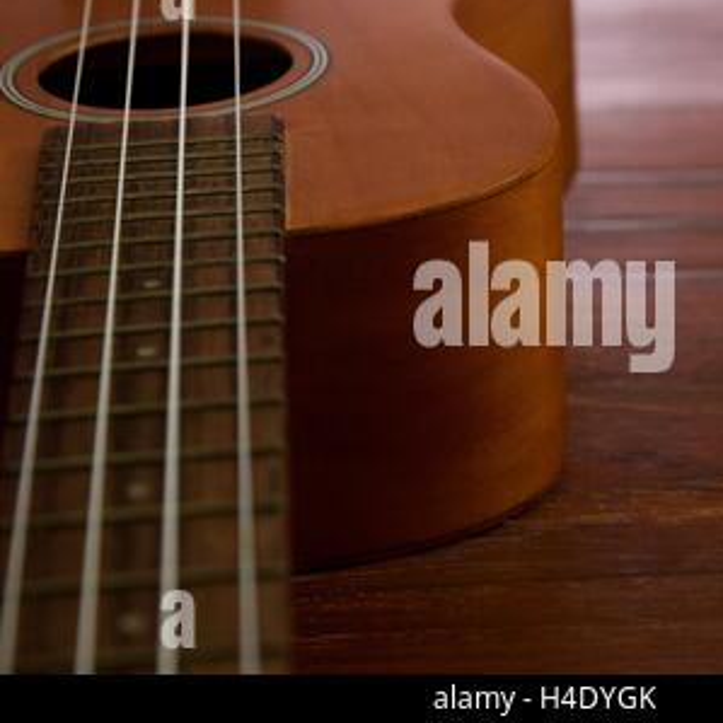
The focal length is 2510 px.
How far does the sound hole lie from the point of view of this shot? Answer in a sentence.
I'd estimate 54.8 centimetres.
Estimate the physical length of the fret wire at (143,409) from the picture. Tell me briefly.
4.2 centimetres end to end.
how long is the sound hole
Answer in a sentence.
My estimate is 5.5 centimetres.
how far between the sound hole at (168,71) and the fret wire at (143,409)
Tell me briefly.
Roughly 17.1 centimetres in a straight line.
